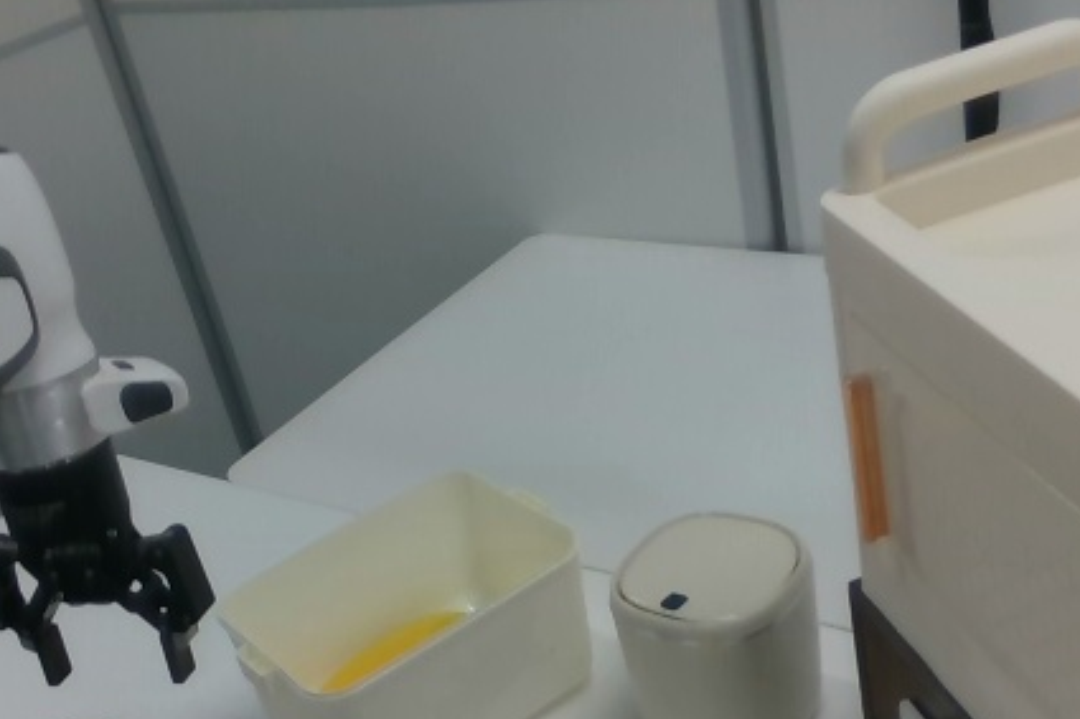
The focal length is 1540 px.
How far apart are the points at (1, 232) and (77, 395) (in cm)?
10.5
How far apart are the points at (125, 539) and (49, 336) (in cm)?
14.0
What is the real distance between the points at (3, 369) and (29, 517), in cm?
12.8
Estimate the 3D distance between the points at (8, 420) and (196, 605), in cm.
16.6
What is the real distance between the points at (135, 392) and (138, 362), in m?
0.040
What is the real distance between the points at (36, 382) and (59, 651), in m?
0.216
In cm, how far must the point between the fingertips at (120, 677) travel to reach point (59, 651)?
4.7
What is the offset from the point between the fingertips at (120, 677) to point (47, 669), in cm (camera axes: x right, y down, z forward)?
-4.8, -0.5, -0.1
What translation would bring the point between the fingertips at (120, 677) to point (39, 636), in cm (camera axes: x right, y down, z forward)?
-5.2, -2.7, -0.7
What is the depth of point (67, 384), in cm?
90.4
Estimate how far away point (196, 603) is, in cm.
97.6
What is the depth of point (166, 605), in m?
0.993
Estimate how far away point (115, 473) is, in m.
0.958
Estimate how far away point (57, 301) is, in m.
0.893
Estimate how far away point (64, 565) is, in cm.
97.4
